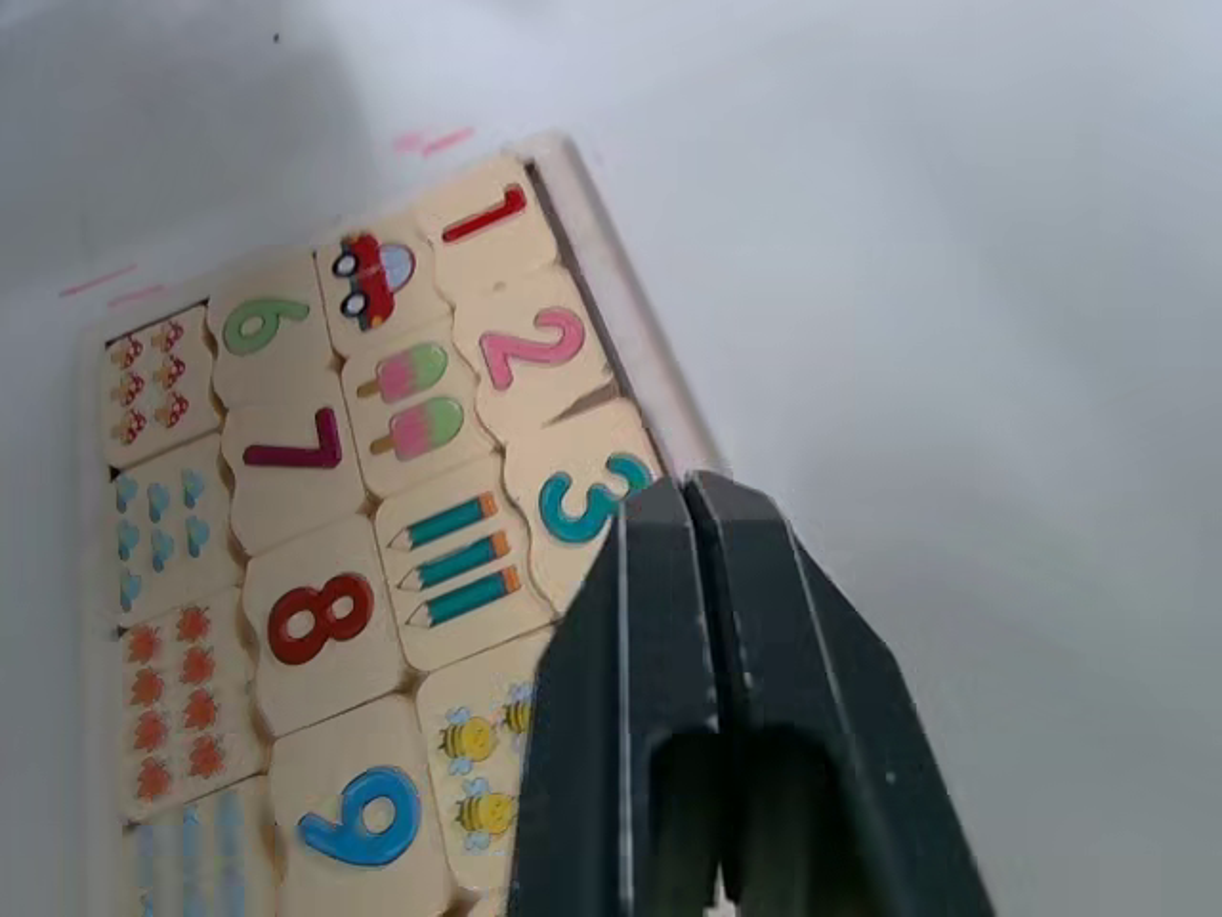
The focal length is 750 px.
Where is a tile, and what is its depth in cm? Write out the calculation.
Location: (451, 535)
Opposite edges: (391, 588), (527, 538)
Size in the image = sqrt((527 - 391)^2 + (588 - 538)^2) = 145 px
Physical size ≈ 2.7 cm
Distance = focal length * physical size / size in the image = 750 * 2.7 / 145 = 14.0 cm
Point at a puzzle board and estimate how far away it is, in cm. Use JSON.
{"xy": [367, 447], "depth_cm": 15.1}
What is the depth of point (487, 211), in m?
0.172
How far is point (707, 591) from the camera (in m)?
0.073
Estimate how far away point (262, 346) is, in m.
0.169
